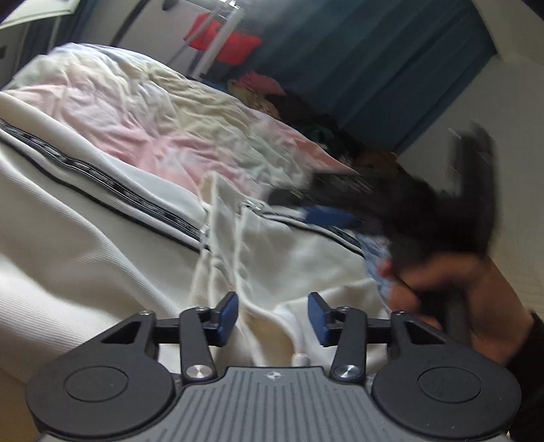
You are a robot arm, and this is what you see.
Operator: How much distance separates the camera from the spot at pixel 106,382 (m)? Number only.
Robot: 0.047
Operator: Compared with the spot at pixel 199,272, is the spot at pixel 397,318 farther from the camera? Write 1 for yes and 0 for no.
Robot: 0
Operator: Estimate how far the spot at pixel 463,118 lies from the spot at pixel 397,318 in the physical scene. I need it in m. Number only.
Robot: 2.343
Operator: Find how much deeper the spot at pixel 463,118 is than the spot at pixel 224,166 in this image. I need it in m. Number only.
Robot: 1.115
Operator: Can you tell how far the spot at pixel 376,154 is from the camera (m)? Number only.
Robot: 1.671
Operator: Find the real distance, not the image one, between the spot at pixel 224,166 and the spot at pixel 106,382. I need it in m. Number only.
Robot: 0.394
